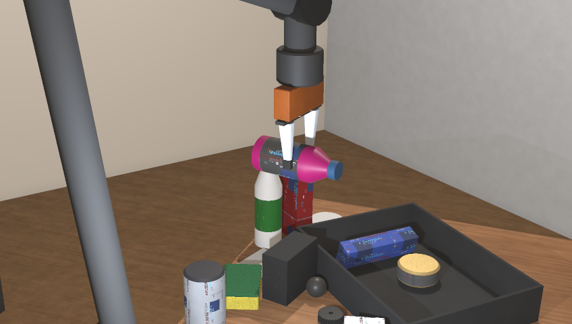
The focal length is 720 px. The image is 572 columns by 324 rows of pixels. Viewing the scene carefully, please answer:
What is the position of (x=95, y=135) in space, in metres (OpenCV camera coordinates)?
(-0.231, -0.032, 0.875)

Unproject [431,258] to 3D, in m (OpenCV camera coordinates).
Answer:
(0.296, 0.197, 1.467)

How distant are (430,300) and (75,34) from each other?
870 millimetres

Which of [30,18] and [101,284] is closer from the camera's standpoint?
[30,18]

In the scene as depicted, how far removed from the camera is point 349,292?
1.338 meters

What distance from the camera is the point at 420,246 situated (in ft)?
5.214

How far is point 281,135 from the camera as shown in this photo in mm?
1106

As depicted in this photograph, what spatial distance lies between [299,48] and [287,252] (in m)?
0.452

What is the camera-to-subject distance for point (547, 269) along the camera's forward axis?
1508 mm

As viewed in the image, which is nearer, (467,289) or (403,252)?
(467,289)

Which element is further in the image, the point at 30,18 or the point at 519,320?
the point at 519,320

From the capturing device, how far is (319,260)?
1.434m

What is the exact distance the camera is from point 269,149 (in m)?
1.155

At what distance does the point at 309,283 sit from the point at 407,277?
0.201m

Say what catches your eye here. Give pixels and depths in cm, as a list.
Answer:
- bottle (268, 210): 154.4 cm
- can (418, 270): 142.3 cm
- box (289, 267): 133.9 cm

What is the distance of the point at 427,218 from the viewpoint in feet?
5.193

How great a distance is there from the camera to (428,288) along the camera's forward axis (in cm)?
142.6

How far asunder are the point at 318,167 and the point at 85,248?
1.245 ft
